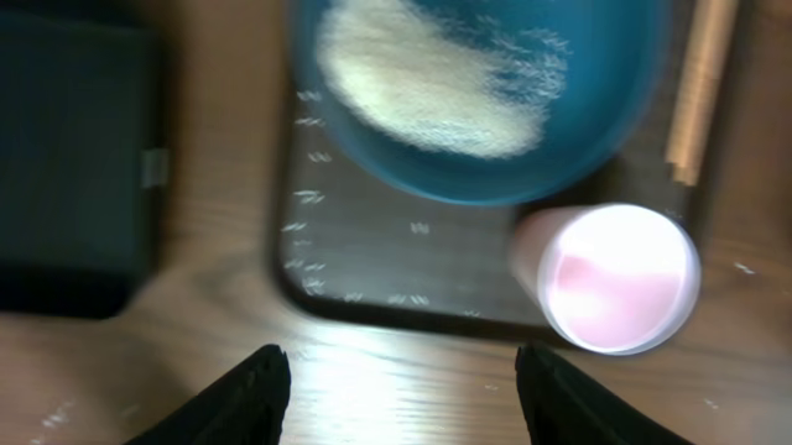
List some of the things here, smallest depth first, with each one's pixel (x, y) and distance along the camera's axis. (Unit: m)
1. blue bowl: [616, 47], 0.240 m
2. black box: [83, 156], 0.255 m
3. white cup: [608, 278], 0.256 m
4. wooden stick: [713, 20], 0.266 m
5. black tray: [353, 246], 0.273 m

